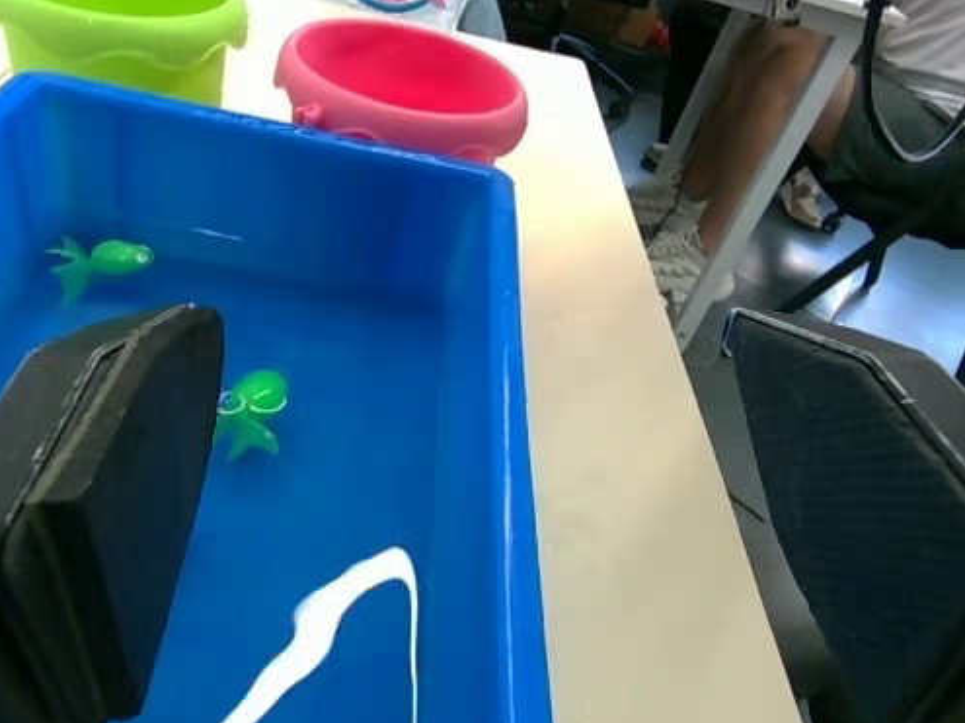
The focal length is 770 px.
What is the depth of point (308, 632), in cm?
20.9
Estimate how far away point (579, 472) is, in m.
0.296
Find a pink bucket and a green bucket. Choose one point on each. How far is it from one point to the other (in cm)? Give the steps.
Pink bucket: pixel (377, 80), depth ≈ 39.2 cm
Green bucket: pixel (129, 26), depth ≈ 30.9 cm
Offset in the image plane ≈ 9.5 cm
Depth offset = 39.2 - 30.9 = 8.3 cm
Distance = √(offset in the image plane² + depth offset²) = √(9.5² + 8.3²) = 12.6 cm
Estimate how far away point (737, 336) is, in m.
0.098
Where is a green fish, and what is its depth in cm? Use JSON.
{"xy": [260, 396], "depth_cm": 25.3}
